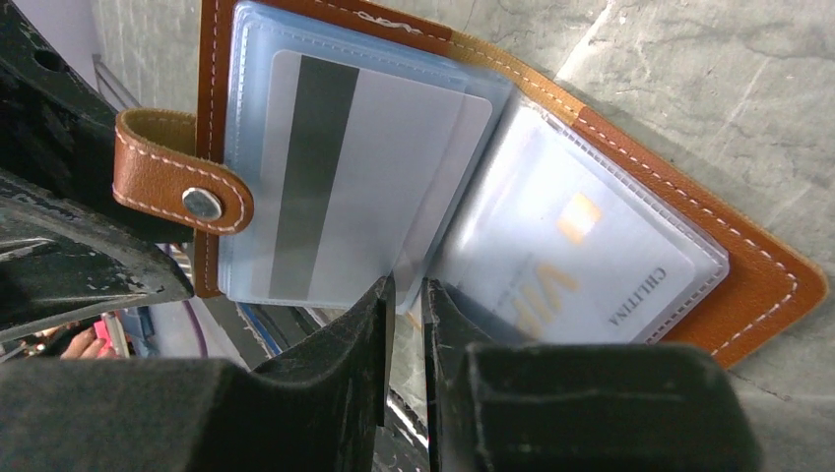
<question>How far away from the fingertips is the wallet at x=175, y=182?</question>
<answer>~78 mm.</answer>
